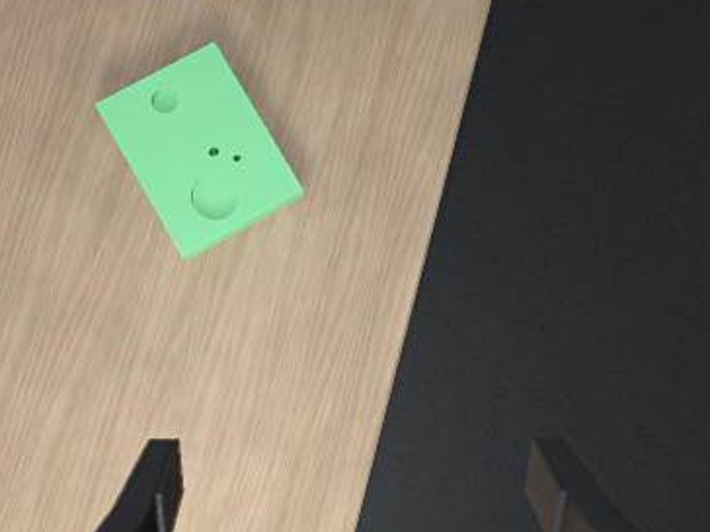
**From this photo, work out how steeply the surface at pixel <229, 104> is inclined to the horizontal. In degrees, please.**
approx. 0 degrees

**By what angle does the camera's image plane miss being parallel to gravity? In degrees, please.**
approx. 79 degrees

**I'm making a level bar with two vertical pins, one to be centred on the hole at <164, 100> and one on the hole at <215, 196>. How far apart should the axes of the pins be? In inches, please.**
approx. 3 inches

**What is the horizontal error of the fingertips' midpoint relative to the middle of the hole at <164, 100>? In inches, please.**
approx. 9 inches

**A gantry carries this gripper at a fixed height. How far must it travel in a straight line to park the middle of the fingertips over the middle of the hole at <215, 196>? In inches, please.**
approx. 6 inches

